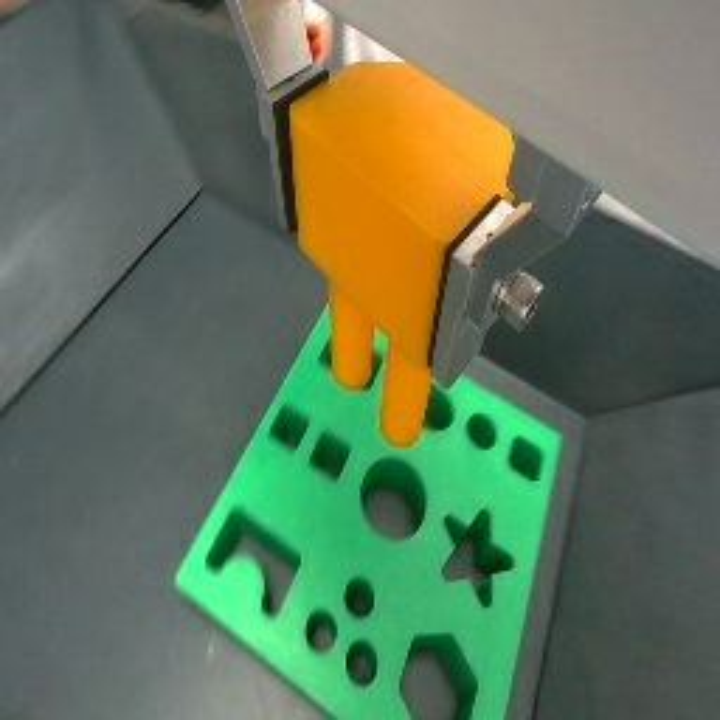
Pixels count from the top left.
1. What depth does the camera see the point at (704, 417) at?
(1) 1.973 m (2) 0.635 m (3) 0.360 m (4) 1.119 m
(3)
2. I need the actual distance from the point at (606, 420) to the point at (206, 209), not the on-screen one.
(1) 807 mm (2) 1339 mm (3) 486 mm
(3)
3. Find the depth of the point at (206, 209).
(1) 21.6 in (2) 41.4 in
(1)
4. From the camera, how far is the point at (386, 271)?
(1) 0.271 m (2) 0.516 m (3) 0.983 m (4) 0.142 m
(4)
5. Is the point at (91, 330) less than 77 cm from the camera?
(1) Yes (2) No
(1)
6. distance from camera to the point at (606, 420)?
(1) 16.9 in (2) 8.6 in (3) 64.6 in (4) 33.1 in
(1)
